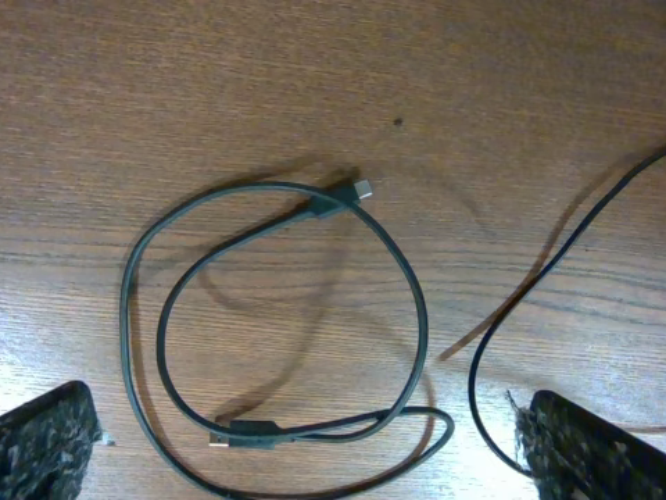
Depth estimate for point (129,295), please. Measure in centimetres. About 22.9 cm
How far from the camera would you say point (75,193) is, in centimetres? About 21.4 cm
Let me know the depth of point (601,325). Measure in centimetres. About 25.6 cm
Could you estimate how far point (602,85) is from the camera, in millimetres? About 222 mm
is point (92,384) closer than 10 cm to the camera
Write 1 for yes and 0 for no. 0
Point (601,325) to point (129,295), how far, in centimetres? About 25.8 cm
